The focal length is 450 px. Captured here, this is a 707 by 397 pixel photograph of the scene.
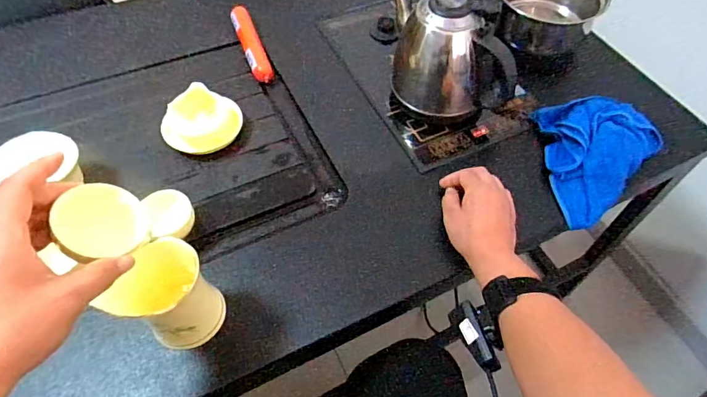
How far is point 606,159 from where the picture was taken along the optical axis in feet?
1.807

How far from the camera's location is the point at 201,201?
0.560 metres

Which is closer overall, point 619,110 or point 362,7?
point 619,110

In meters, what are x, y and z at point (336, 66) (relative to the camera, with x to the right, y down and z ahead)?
(-0.025, -0.210, 0.728)

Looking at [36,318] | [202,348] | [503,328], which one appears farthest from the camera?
[202,348]

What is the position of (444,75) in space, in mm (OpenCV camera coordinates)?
(123, -165, 601)

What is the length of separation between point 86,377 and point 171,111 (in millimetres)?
326

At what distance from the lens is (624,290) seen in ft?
3.488

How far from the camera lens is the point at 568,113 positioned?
0.593m

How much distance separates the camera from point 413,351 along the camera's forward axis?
56.4cm

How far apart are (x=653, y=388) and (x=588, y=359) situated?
3.352 ft

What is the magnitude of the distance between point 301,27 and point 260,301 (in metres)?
0.496

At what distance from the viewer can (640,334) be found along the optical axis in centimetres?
105.6

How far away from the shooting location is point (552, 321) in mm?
364

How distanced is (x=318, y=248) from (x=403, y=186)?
140 mm

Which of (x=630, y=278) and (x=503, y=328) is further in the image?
(x=630, y=278)

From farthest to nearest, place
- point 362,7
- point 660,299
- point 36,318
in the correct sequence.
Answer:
point 660,299 → point 362,7 → point 36,318

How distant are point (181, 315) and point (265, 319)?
0.283 ft

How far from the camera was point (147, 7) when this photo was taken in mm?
864

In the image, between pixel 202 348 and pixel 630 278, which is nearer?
pixel 202 348

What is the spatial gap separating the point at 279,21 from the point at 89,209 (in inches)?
22.17

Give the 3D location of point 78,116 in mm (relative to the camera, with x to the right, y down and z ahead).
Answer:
(-387, -115, 667)

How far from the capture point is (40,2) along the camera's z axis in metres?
1.143
